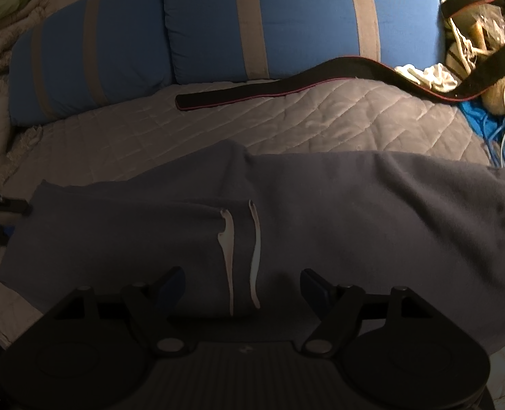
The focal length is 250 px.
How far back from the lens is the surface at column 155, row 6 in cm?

Roughly 41.3 cm

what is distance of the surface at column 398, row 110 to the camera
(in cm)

Roughly 32.1 cm

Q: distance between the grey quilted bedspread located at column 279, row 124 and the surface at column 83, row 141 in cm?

Roughly 39.9 cm

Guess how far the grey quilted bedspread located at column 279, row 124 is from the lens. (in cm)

Roughly 35.8 cm

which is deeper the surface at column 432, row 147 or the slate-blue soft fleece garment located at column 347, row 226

The surface at column 432, row 147

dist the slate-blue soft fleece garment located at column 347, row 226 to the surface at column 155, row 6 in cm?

Roughly 59.6 cm

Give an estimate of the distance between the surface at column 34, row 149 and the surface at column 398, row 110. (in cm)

Roughly 83.3 cm

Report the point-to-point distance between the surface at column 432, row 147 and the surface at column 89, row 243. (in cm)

Roughly 40.2 cm

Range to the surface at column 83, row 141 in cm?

Roughly 43.1 cm

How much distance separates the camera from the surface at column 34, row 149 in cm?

Roughly 48.8 cm

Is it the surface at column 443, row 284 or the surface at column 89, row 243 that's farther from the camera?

The surface at column 89, row 243

